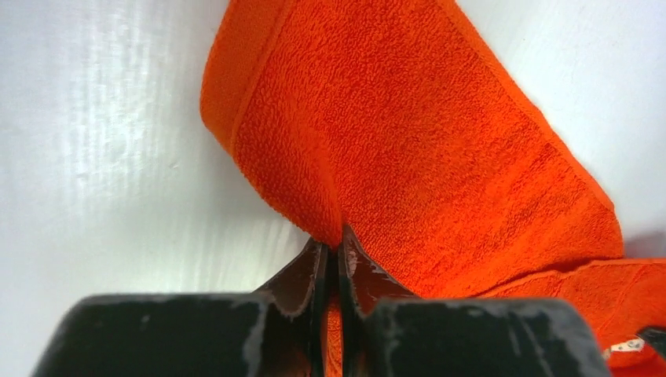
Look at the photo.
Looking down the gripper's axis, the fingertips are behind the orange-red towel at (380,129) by 0.030 metres.
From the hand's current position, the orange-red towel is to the right.
